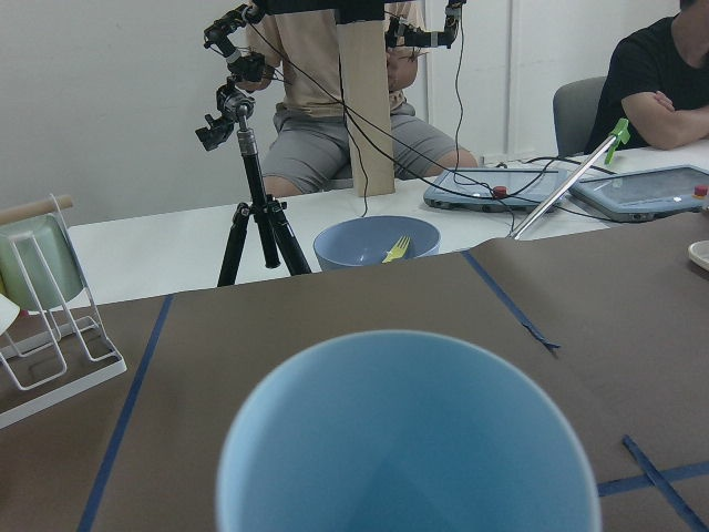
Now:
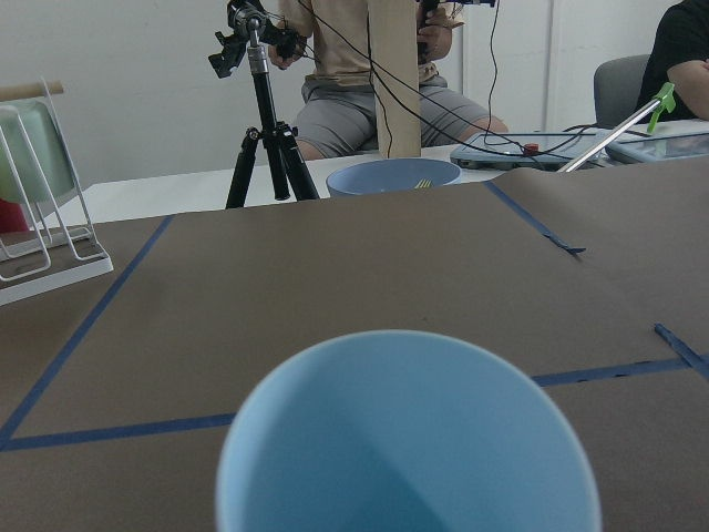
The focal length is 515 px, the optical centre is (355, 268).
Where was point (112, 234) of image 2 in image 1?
[117, 321]
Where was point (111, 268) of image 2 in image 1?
[125, 368]
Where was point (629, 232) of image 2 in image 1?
[597, 321]
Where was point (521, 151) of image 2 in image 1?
[490, 193]
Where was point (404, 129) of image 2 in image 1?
[378, 168]
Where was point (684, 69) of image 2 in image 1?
[636, 99]
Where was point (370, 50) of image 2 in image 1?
[343, 92]
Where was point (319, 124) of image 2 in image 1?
[293, 158]
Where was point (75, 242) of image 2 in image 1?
[84, 336]
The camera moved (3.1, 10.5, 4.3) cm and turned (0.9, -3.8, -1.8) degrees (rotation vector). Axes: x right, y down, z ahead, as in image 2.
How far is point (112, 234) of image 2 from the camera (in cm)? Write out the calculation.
Match in image 1: (117, 321)
Lens distortion: small
With the camera's turn undone = (117, 321) rotated by (-0.9, 3.8, 1.8) degrees = (155, 321)
Shift in y = 321 - 234 = 87 px
Pixels from centre = 321 - 268 = 53 px
Depth = (focal length × move down - pixels from centre × move ahead) / shift = (515 × 10.5 - 53 × 4.3) / 87 = (5407.5 - 227.9) / 87 = 5179.6 / 87 = 59.5 cm
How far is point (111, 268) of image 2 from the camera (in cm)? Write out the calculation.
Match in image 1: (125, 368)
Lens distortion: small
With the camera's turn undone = (125, 368) rotated by (-0.9, 3.8, 1.8) degrees = (161, 367)
Shift in y = 367 - 268 = 99 px
Pixels from centre = 367 - 268 = 99 px
Depth = (focal length × move down - pixels from centre × move ahead) / shift = (515 × 10.5 - 99 × 4.3) / 99 = (5407.5 - 425.7) / 99 = 4981.8 / 99 = 50.3 cm
